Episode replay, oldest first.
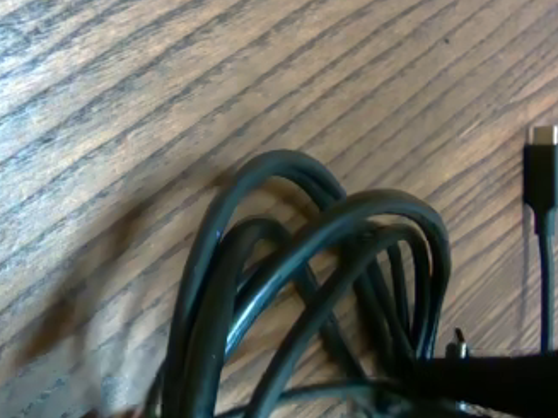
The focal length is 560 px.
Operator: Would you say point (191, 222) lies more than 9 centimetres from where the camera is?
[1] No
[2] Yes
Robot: [2]
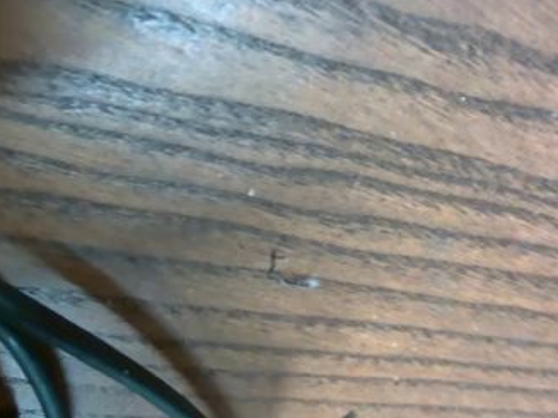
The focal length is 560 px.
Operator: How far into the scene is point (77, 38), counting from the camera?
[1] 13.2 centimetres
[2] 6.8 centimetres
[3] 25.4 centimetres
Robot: [2]
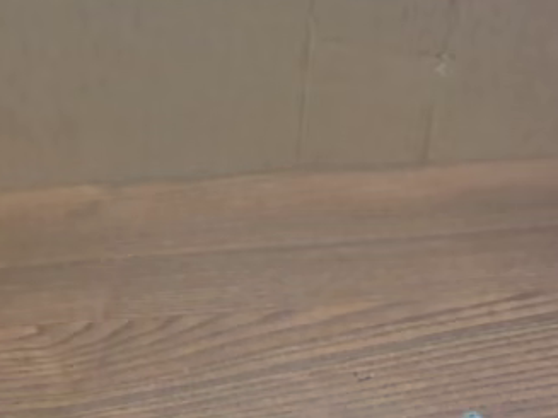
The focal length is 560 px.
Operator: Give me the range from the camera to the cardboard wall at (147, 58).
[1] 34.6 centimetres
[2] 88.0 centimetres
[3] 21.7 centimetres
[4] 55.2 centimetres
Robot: [4]
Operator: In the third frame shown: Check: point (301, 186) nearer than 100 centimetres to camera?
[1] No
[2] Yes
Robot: [2]
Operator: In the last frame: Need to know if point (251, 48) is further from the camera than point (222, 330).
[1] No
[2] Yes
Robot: [2]
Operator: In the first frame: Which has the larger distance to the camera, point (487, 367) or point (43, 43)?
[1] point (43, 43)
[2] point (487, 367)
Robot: [2]
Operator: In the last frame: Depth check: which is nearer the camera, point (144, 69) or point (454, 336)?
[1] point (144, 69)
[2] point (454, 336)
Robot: [2]
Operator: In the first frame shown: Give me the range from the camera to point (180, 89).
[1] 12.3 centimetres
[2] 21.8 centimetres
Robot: [1]
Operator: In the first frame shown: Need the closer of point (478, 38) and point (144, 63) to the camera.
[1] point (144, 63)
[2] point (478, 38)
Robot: [1]
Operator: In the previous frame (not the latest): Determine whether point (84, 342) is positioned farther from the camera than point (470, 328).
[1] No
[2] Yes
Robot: [1]
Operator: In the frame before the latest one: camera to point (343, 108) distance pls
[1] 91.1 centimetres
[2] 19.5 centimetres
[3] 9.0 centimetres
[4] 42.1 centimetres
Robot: [3]
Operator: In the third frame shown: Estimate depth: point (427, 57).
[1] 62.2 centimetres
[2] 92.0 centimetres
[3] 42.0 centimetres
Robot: [1]
